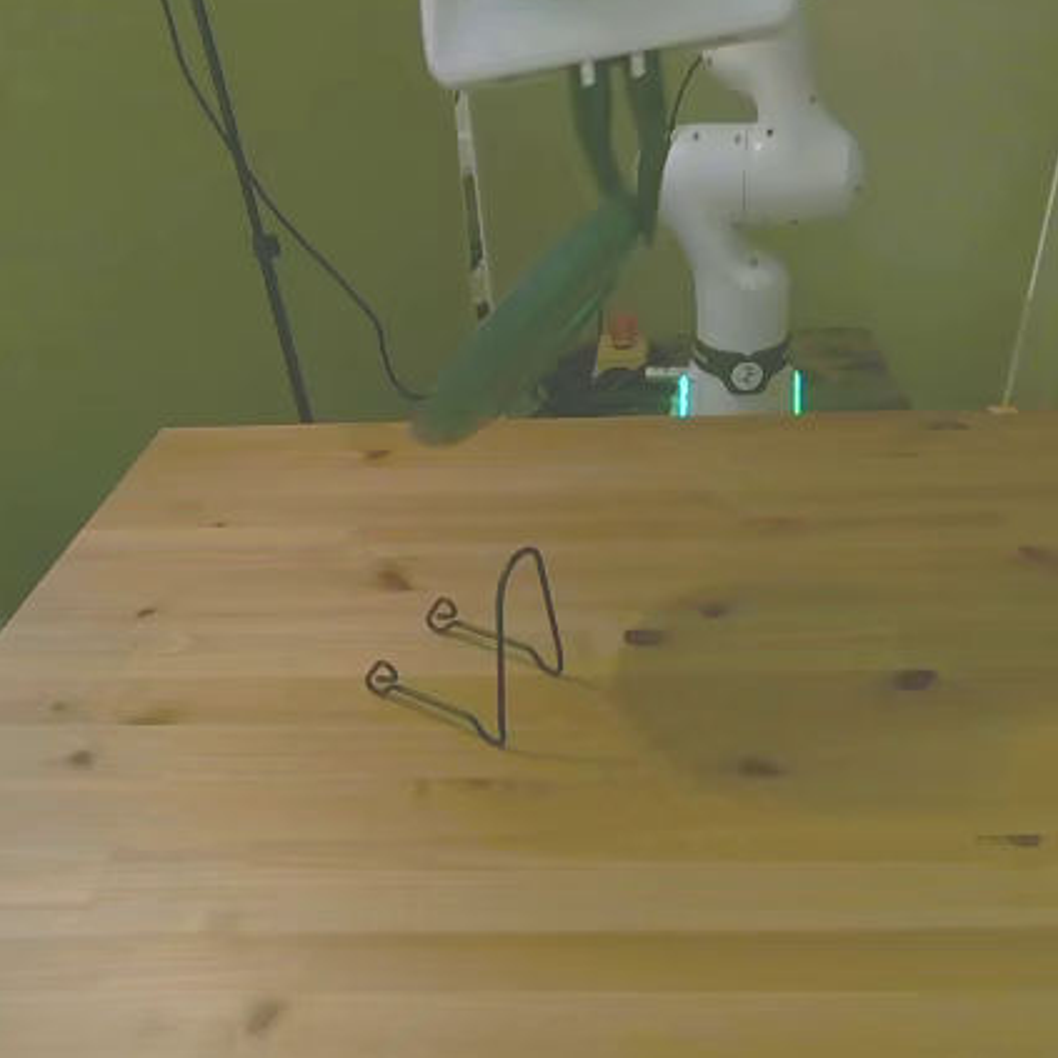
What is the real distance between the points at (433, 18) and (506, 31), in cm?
4.0
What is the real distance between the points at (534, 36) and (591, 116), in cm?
5.0
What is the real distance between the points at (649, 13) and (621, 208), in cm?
9.9
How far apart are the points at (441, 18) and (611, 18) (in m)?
0.093
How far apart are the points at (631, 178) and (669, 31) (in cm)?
7.6
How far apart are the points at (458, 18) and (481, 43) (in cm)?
1.8
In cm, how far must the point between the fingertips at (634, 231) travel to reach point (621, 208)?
1.7
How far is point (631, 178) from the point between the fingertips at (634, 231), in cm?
3.0
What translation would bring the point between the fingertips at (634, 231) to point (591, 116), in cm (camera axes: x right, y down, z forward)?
-2.4, -5.7, -2.2
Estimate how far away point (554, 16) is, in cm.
51.7
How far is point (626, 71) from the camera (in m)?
0.524
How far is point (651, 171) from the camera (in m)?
0.540
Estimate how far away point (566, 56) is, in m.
0.526
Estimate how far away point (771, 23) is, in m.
0.516
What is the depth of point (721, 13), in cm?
50.3
